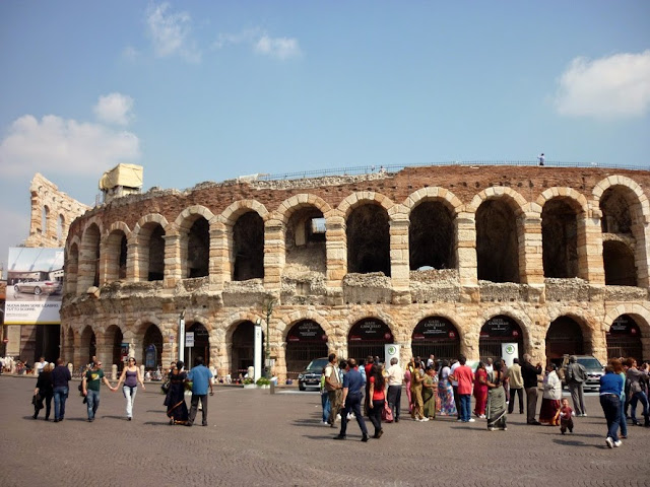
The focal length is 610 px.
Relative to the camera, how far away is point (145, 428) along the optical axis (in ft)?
41.1

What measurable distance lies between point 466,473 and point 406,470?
0.81m

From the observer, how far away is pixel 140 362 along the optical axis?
31.5 metres

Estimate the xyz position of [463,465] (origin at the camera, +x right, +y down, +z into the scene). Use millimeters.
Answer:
(2005, 3209, 8797)

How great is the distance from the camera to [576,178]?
92.1ft

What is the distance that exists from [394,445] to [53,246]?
50005 mm

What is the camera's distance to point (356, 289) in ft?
90.9

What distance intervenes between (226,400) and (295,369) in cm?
956

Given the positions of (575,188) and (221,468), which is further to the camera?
(575,188)

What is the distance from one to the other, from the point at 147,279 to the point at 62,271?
13135mm

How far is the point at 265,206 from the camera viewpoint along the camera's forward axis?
97.4 ft

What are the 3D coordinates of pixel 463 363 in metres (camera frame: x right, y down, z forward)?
(3.13, 2.72, 13.75)

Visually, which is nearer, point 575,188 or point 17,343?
point 575,188

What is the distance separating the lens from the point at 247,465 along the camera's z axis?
873 cm

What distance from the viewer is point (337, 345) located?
2753 cm

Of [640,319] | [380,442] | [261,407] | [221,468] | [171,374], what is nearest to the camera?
[221,468]

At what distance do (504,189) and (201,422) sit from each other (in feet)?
62.9

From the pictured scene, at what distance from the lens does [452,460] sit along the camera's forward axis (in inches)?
361

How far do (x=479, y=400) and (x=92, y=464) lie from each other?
356 inches

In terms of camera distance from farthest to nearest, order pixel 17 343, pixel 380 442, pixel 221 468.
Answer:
pixel 17 343 → pixel 380 442 → pixel 221 468

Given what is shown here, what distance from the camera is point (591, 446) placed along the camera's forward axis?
1047 cm

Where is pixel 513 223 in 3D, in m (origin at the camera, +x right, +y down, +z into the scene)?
(9.23, -0.97, 29.81)

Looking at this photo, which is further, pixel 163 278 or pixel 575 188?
pixel 163 278
